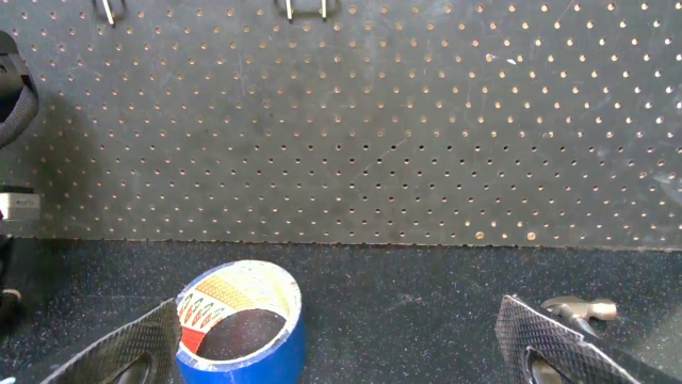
1. For this image, determine the depth of pixel (561, 102). I need it in cm. Number only.
30.0
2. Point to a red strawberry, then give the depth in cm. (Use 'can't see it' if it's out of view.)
can't see it
3. Is a blue tape roll in the frame?
yes
4. So how far away from us is the pegboard at (427, 127) in this picture, in cm? Number only. (Use 'can't see it' if it's out of view.)
31.5
5. How far away from the viewer does pixel (222, 72) sit, in cm? Number only.
31.4
